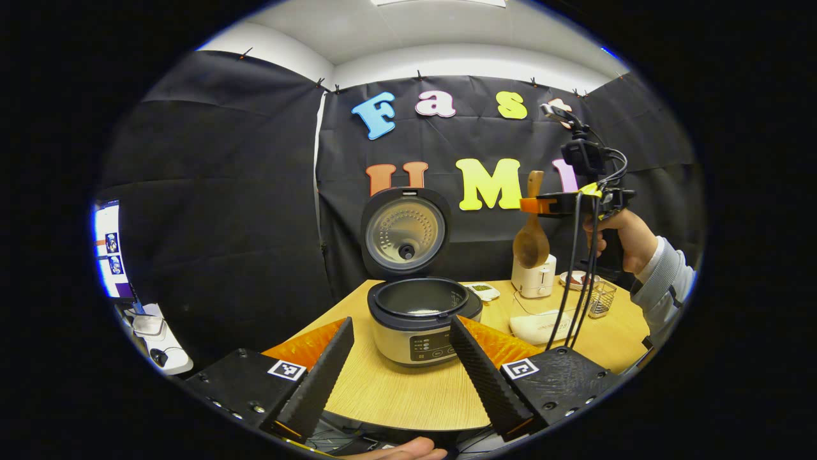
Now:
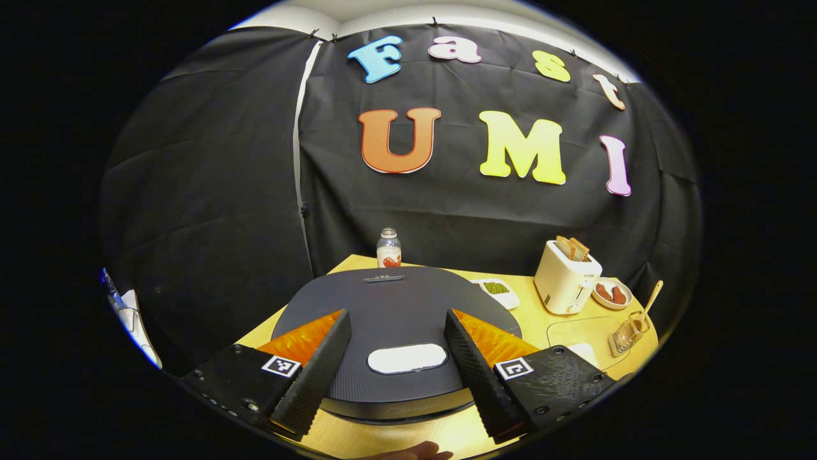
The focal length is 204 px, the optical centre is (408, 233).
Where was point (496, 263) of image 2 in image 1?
[480, 274]
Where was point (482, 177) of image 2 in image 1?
[462, 212]
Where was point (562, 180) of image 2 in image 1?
[522, 205]
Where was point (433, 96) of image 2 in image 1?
[421, 151]
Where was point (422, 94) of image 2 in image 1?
[413, 149]
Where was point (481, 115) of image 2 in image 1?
[457, 163]
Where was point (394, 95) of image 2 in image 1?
[392, 150]
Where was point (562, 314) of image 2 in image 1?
[535, 297]
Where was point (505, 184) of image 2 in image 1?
[480, 214]
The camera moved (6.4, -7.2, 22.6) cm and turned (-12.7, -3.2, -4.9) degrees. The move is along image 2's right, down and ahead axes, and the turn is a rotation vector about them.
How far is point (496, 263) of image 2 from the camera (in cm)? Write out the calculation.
Match in image 1: (480, 274)
Lens distortion: too large to triangulate
Depth ≈ 71.1 cm
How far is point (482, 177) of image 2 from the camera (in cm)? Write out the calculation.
Match in image 1: (462, 212)
Lens distortion: too large to triangulate
Depth ≈ 63.0 cm
